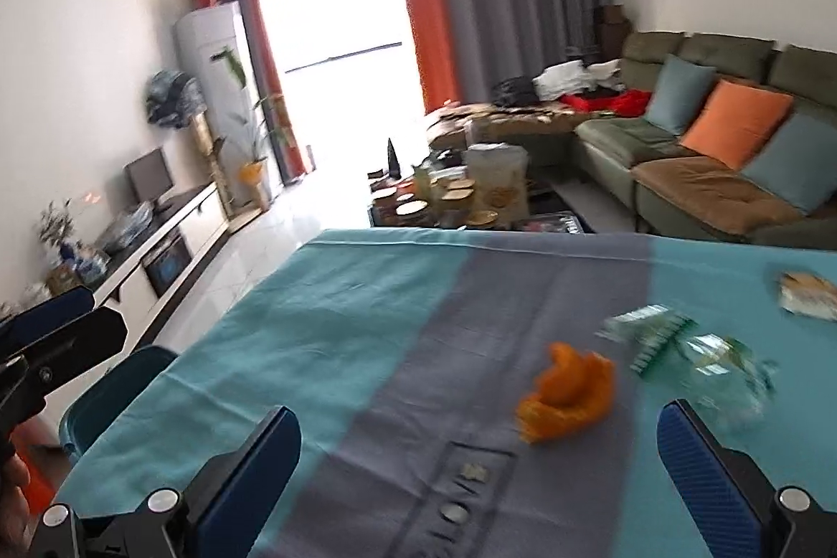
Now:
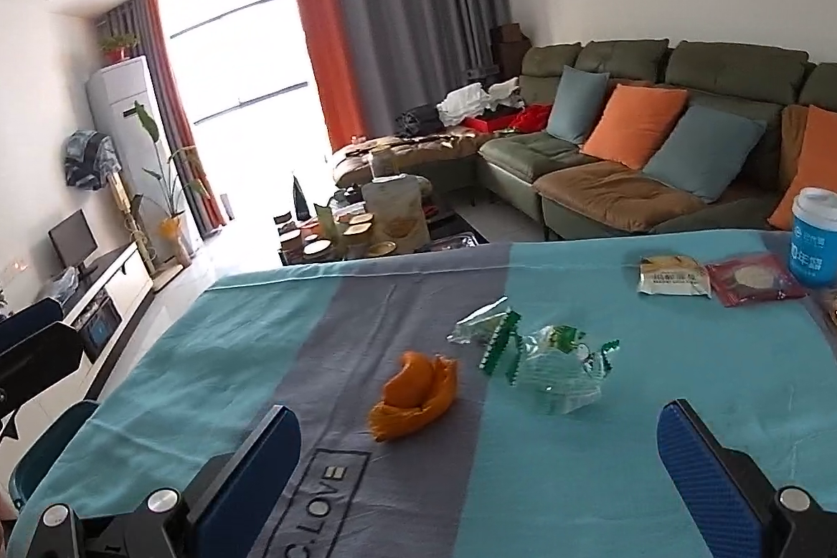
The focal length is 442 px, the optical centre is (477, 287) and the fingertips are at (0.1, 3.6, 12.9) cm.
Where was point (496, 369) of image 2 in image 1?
[651, 374]
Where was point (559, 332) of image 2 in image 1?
[727, 344]
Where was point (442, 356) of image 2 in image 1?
[596, 353]
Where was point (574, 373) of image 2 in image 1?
[739, 390]
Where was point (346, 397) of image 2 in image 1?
[484, 386]
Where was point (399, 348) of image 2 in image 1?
[542, 337]
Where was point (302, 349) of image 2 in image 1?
[427, 324]
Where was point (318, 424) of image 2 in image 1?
[450, 414]
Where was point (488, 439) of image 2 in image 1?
[643, 451]
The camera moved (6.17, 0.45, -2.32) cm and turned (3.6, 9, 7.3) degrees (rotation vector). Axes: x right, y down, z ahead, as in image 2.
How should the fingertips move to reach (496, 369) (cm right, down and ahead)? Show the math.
Match in image 1: (651, 374)
Lens distortion: too large to triangulate
Estimated depth ≈ 29.7 cm
Right of the camera = (x - centre x) * depth / focal length = (496 - 477) * 29.7 / 442 = 1.3 cm
Down from the camera = (y - centre y) * depth / focal length = (369 - 287) * 29.7 / 442 = 5.5 cm
From the fingertips = (right, down, depth) - fingertips = (1.3, 5.5, 29.7) - (0.1, 3.6, 12.9) = (1.2, 1.9, 16.8) cm
Between the fingers? no
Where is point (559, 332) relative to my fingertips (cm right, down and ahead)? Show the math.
Match in image 1: (727, 344)
Lens distortion: too large to triangulate
Estimated depth ≈ 26.0 cm
Right of the camera = (x - centre x) * depth / focal length = (559 - 477) * 26.0 / 442 = 4.8 cm
Down from the camera = (y - centre y) * depth / focal length = (332 - 287) * 26.0 / 442 = 2.6 cm
From the fingertips = (right, down, depth) - fingertips = (4.8, 2.6, 26.0) - (0.1, 3.6, 12.9) = (4.7, -1.0, 13.1) cm
Between the fingers? no
